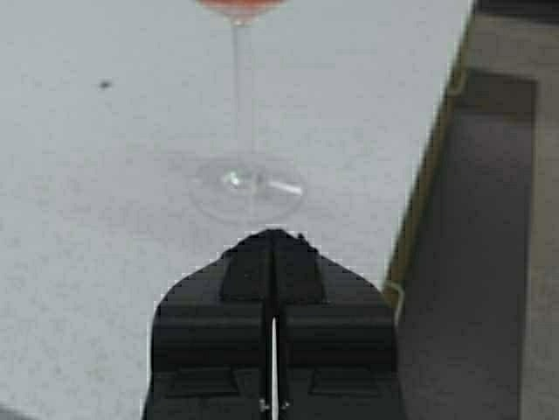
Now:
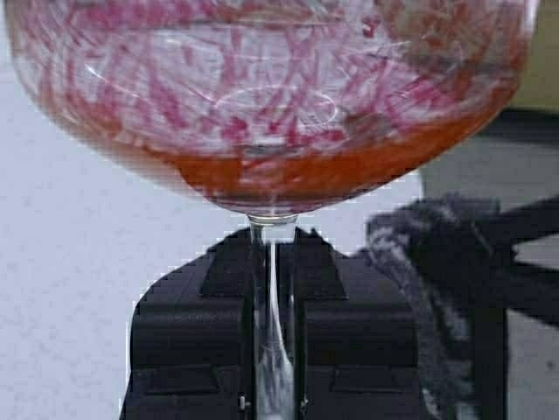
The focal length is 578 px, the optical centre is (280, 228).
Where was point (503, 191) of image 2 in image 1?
out of view
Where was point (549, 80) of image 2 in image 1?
out of view
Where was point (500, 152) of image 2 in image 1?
out of view
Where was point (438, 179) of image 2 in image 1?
out of view
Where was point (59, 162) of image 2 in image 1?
out of view
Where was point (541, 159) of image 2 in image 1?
out of view
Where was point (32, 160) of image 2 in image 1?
out of view
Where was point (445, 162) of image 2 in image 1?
out of view
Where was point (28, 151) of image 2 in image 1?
out of view
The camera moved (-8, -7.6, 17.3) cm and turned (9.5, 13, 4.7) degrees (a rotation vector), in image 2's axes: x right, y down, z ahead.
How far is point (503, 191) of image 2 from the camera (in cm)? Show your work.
Same point in image 1: out of view, so can't triangulate
Depth ~ 236.5 cm
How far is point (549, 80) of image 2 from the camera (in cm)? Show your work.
Same point in image 1: out of view, so can't triangulate
Depth ~ 301.6 cm
